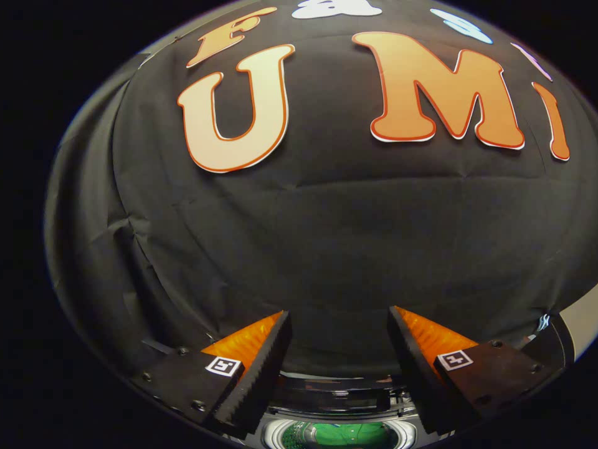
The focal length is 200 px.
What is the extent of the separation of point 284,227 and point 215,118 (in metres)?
0.341

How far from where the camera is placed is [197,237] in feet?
1.769

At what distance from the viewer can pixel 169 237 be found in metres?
0.532

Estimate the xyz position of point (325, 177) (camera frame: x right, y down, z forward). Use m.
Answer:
(0.048, -0.104, 0.380)

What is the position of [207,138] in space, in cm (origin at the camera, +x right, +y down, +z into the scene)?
(-22.8, -23.1, 41.4)

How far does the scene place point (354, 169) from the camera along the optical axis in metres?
0.359

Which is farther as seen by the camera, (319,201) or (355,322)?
(355,322)

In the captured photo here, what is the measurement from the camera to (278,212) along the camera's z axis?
43.6 centimetres

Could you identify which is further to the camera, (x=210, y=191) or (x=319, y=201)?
(x=210, y=191)

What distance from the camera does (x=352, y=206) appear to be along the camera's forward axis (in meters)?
0.386

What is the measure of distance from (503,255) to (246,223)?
660 millimetres

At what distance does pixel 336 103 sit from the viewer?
318 mm

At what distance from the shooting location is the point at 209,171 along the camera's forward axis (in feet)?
1.451

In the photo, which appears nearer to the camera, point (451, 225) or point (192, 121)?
point (451, 225)

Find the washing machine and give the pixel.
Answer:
[341,399]

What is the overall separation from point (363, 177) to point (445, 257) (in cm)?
27.9

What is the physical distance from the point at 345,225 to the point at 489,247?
367 millimetres

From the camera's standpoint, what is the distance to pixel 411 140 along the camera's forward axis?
0.302 metres
